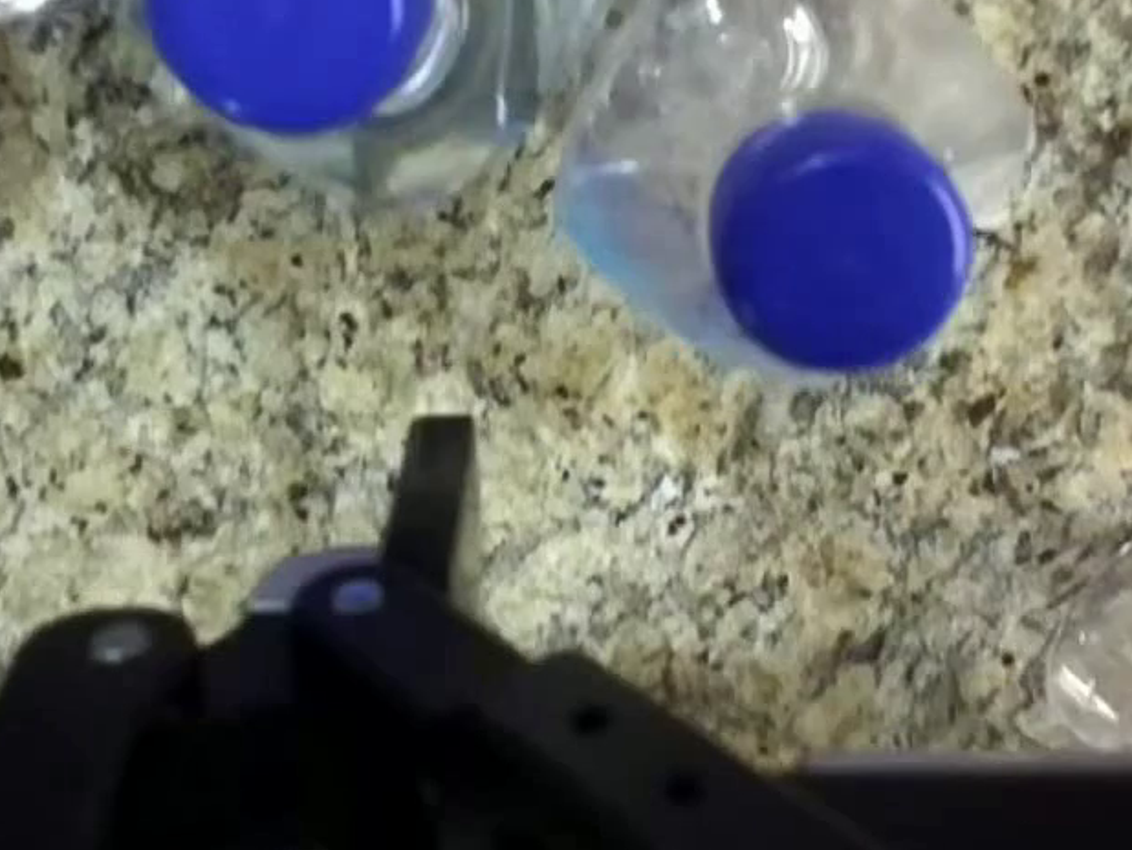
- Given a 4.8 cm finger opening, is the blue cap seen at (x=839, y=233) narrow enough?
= yes
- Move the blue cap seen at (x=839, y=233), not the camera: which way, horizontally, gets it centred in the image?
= left
